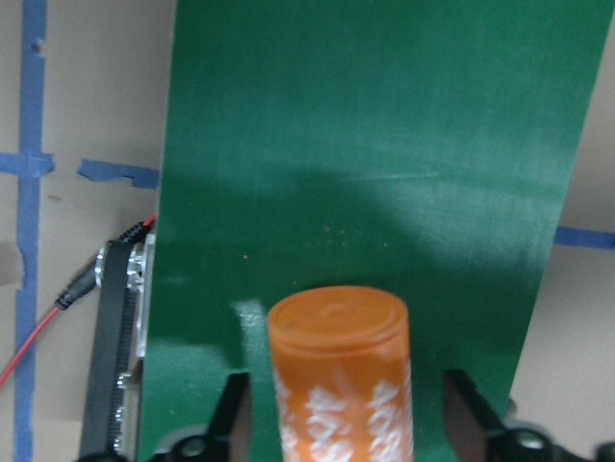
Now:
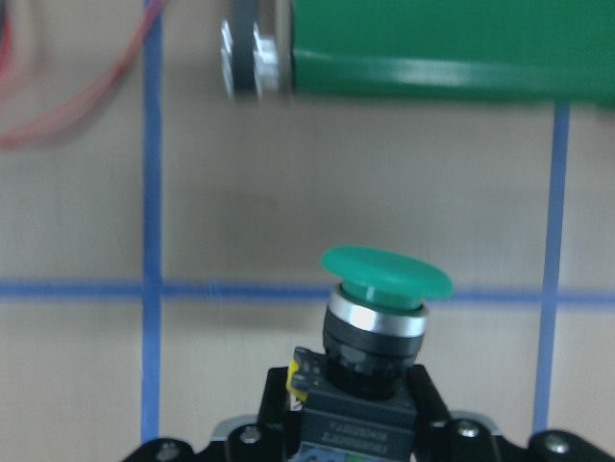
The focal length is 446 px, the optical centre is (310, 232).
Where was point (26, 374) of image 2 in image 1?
out of view
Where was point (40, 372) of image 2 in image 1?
out of view
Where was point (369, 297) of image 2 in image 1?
out of view
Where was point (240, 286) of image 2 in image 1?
out of view
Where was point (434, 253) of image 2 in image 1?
out of view
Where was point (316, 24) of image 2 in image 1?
out of view
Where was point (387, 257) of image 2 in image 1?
out of view
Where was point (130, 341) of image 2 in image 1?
out of view
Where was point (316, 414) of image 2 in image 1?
on the gripper
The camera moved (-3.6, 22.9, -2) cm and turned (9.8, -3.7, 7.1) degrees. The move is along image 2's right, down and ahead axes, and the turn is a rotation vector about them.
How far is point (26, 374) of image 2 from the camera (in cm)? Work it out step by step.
Match in image 1: out of view, so can't triangulate
Estimated depth ≈ 24.9 cm
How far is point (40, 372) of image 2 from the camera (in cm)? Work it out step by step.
Match in image 1: out of view, so can't triangulate
Estimated depth ≈ 24.9 cm
